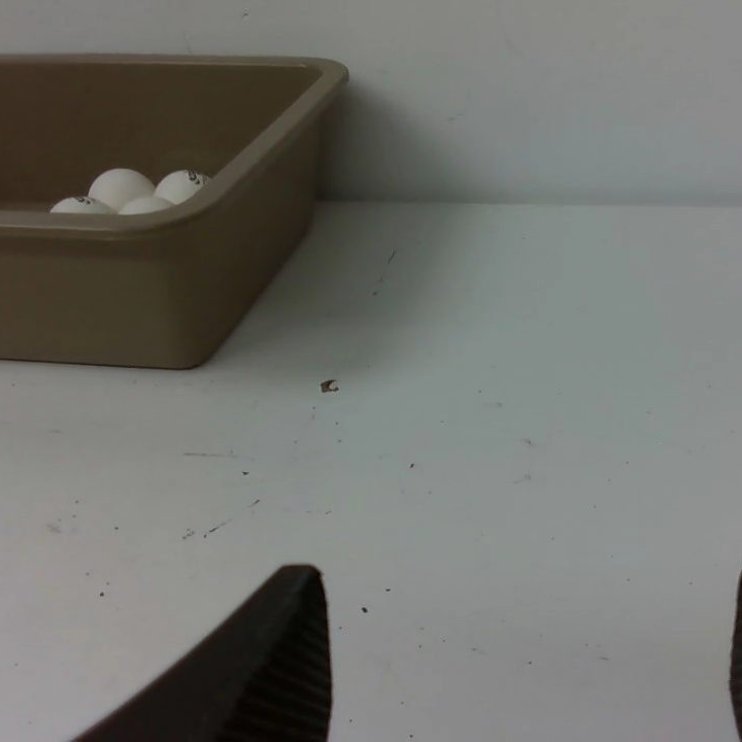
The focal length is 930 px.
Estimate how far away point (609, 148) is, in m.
0.57
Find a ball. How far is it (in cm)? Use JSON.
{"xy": [122, 183], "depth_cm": 54.1}
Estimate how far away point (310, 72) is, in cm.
52.7
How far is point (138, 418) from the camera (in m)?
0.42
